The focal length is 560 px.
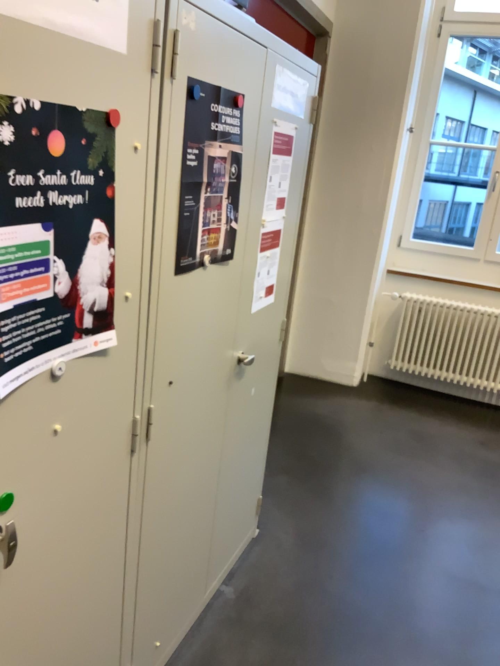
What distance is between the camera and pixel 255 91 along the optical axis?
1.49 meters

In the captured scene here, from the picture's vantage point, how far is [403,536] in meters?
2.55

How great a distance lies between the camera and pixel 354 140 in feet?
12.5

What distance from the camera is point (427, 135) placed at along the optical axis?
4.15m

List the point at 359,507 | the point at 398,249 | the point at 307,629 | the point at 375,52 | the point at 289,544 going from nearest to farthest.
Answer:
the point at 307,629 → the point at 289,544 → the point at 359,507 → the point at 375,52 → the point at 398,249

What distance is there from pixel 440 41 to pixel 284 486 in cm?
328

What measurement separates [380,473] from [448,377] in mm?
1432

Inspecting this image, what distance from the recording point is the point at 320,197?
3.94 m

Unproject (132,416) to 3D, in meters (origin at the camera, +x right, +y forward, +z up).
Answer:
(-0.26, 1.26, -0.20)

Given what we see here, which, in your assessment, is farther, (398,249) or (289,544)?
(398,249)

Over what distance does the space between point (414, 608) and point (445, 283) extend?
2.70m

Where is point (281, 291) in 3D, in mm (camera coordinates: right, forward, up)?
(118, 2051, 126)

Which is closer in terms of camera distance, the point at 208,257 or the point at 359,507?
the point at 208,257

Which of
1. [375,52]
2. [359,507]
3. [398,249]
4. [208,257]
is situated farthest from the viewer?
[398,249]

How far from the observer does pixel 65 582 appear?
1135 mm

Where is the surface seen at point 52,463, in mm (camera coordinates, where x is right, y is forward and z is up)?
(-355, 1007, -248)

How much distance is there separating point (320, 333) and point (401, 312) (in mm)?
629

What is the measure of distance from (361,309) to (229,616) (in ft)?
8.35

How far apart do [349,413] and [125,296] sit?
291cm

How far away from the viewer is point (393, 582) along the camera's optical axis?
7.39ft

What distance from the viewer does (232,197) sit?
151 cm

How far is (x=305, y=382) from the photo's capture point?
424 cm
